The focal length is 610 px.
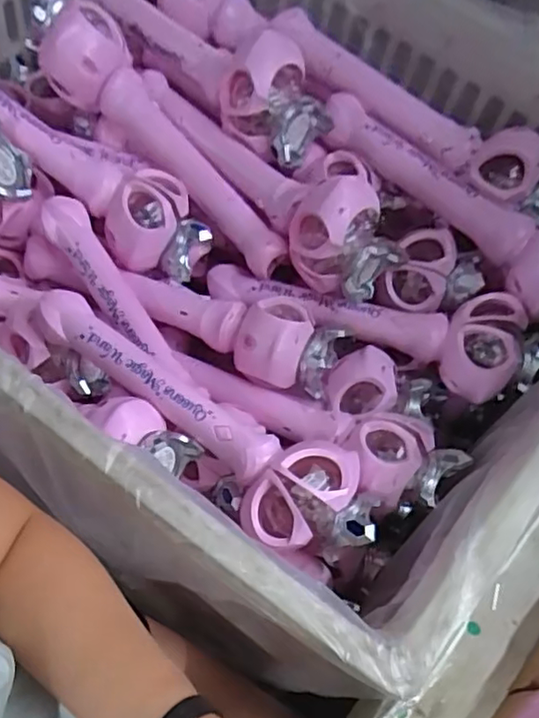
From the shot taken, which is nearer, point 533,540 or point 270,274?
point 533,540

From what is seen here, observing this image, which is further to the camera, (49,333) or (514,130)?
(514,130)

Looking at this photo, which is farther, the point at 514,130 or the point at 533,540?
the point at 514,130

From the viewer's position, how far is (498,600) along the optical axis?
42.7 cm

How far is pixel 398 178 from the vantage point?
2.559 ft

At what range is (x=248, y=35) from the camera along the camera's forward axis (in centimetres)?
78.2

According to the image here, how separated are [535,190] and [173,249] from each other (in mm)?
375

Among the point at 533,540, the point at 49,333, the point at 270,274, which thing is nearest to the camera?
the point at 533,540

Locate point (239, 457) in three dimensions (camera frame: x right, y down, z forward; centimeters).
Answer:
(-2.9, 9.3, 52.4)

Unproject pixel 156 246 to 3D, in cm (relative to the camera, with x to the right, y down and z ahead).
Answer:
(-12.5, -10.0, 67.6)

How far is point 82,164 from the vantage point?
0.68 m

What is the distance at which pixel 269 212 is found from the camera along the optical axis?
0.70m

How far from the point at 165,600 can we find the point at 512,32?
671mm

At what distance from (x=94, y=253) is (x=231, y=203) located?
155mm

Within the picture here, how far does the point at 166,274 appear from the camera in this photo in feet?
2.27

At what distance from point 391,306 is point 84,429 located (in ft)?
1.36

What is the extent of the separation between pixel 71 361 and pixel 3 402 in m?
0.19

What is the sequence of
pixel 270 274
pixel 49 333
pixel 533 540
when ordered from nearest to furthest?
pixel 533 540 → pixel 49 333 → pixel 270 274

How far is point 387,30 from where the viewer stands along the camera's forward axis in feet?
2.71

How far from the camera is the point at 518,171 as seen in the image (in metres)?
0.74

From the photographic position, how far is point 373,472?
0.55 m

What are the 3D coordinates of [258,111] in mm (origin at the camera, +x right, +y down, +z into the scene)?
(-22, -229, 718)

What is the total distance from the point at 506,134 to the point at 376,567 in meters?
0.47
